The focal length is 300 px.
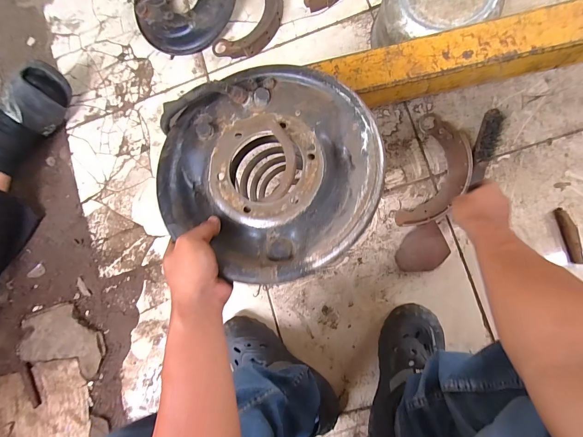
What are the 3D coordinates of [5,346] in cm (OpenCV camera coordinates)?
(-70.7, 31.7, 73.3)

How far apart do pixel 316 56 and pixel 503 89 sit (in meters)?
0.395

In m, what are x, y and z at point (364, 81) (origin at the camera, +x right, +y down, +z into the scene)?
(0.118, -0.222, 0.481)

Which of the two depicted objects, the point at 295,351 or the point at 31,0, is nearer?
the point at 295,351

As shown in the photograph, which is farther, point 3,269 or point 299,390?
point 3,269

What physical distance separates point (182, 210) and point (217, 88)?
150 millimetres

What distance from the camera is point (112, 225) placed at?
28.63 inches

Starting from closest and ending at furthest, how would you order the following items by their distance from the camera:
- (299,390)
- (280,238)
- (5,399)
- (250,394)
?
(280,238) < (250,394) < (299,390) < (5,399)

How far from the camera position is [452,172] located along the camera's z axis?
0.589 m

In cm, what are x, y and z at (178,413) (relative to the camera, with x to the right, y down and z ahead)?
(-9.3, 16.1, 24.5)

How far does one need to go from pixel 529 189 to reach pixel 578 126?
153 mm

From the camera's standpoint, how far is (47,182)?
751mm

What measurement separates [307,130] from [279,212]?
0.349 ft

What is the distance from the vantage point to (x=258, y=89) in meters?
0.374

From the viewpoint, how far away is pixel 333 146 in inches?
14.31

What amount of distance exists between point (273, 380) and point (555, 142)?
695mm

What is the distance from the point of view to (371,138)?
0.333 metres

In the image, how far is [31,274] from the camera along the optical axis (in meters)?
0.741

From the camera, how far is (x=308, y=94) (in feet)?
1.206

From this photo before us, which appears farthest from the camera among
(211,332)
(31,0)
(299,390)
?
(31,0)

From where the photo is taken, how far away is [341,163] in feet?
1.192

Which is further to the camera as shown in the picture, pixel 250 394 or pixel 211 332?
pixel 250 394

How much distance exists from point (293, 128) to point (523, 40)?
1.277 ft
